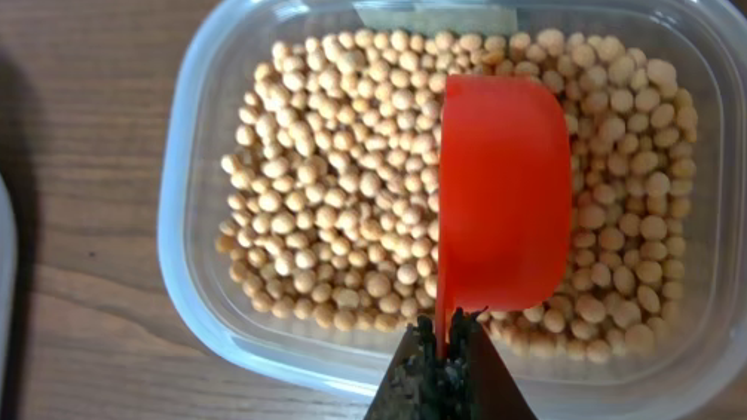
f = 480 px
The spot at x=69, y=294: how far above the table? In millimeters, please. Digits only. 0
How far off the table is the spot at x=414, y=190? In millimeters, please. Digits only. 48
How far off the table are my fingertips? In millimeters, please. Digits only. 99
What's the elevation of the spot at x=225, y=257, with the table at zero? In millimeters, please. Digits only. 62
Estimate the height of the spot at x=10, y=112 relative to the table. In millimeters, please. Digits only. 0
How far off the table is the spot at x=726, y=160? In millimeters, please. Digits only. 62
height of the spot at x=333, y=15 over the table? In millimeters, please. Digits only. 62
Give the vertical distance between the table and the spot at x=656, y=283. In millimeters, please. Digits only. 54
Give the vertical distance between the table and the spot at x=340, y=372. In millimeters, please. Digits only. 70
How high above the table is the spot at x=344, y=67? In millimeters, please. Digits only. 56
